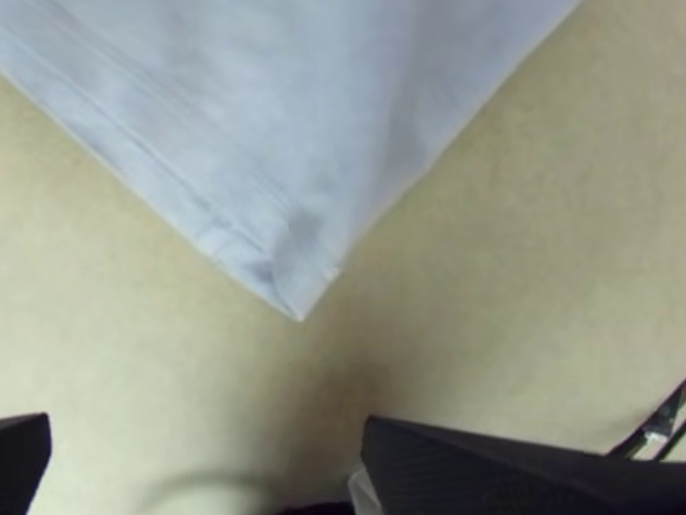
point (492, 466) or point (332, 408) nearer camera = Point (492, 466).
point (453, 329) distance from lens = 20.5 cm.
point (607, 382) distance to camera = 23.6 cm.
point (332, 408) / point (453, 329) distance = 5.7 cm.
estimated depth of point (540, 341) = 21.8 cm.
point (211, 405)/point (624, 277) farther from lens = Point (624, 277).
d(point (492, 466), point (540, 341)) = 16.2 cm.
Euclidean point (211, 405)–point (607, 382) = 19.0 cm.
